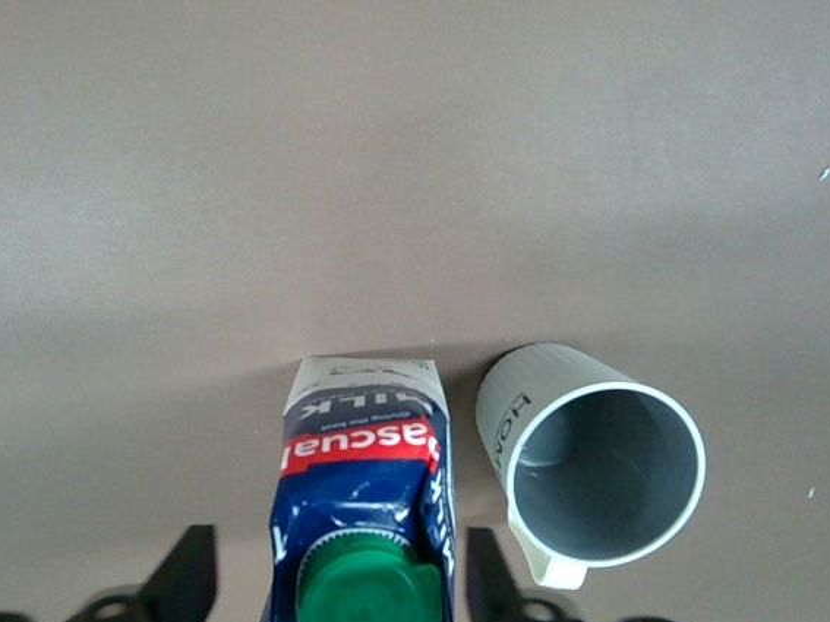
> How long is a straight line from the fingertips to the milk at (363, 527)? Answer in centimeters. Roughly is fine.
3
